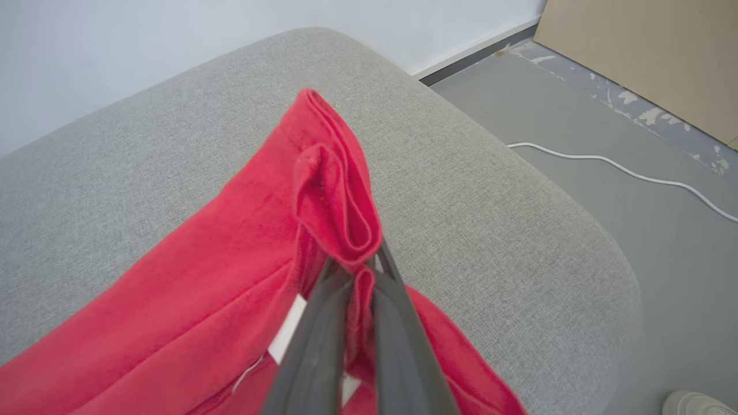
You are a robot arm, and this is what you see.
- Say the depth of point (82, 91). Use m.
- 0.389 metres
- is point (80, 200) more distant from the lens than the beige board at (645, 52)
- No
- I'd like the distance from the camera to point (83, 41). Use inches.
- 14.0 inches
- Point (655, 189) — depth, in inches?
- 22.9 inches
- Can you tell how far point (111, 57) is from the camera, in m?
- 0.383 metres
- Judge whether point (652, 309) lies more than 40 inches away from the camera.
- No
